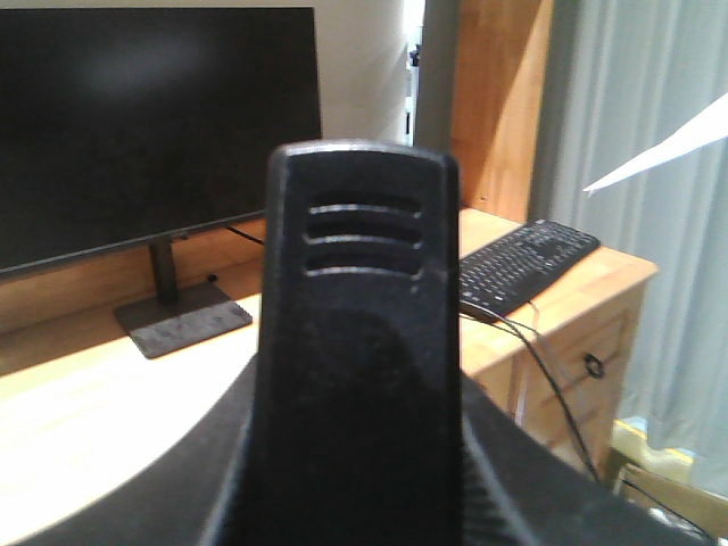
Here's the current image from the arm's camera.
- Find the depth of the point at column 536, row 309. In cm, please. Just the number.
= 89.8
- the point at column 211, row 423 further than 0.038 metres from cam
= yep
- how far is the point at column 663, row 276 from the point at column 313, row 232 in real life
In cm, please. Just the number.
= 155.3
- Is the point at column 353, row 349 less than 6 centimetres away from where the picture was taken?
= nope
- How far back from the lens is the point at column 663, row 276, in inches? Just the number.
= 55.8
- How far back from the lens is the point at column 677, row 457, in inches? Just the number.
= 59.5
